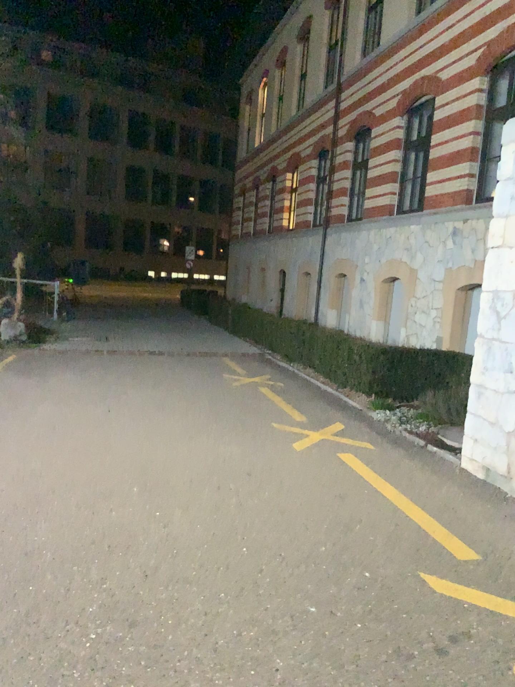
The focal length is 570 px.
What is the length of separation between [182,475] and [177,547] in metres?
1.25

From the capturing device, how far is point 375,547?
3.43 m

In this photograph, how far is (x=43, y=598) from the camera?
8.95ft

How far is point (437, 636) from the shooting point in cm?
258

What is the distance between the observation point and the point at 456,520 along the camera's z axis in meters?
3.91

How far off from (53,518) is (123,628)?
4.23ft

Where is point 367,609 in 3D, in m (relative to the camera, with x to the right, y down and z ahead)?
(0.54, 1.32, 2.77)

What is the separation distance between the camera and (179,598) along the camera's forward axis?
2.80m

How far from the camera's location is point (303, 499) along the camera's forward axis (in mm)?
4180

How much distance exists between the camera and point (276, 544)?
341 centimetres

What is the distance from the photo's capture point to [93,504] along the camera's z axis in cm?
385

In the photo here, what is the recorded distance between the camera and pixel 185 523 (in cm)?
365

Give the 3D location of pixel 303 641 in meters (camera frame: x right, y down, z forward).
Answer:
(0.21, 1.35, 2.52)

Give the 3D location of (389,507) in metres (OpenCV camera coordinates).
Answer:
(0.95, 1.23, 4.09)
